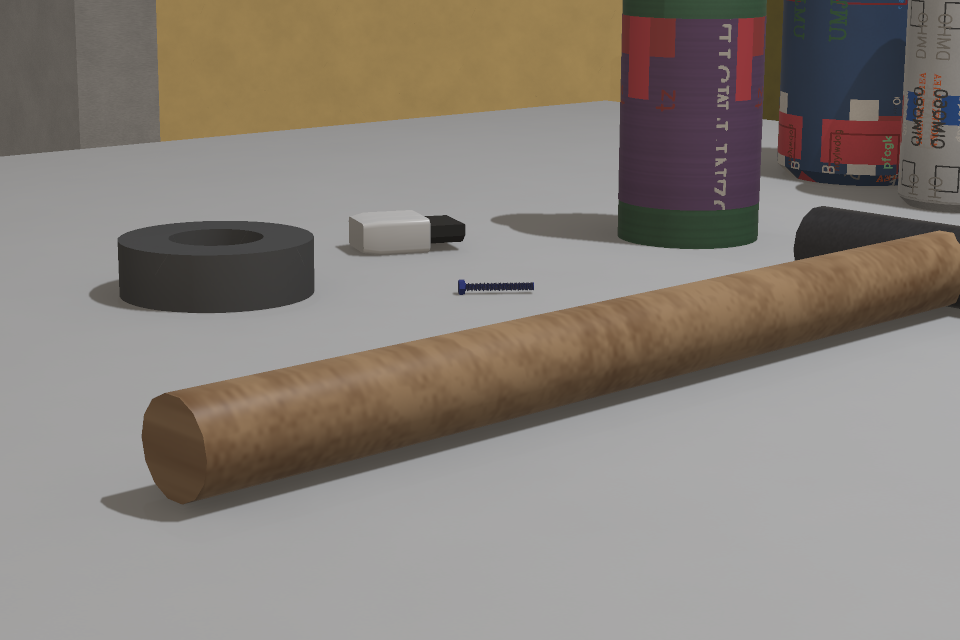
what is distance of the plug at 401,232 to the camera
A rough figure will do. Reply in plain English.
Somewhere near 704 millimetres.
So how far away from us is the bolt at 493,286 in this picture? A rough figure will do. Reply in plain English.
Approximately 637 millimetres.
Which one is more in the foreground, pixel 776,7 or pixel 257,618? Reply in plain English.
Going with pixel 257,618.
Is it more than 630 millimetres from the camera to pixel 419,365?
no
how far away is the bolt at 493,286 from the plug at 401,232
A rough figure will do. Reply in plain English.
I get 78 millimetres.
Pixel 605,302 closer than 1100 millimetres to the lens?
yes
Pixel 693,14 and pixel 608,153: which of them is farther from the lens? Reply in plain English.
pixel 608,153
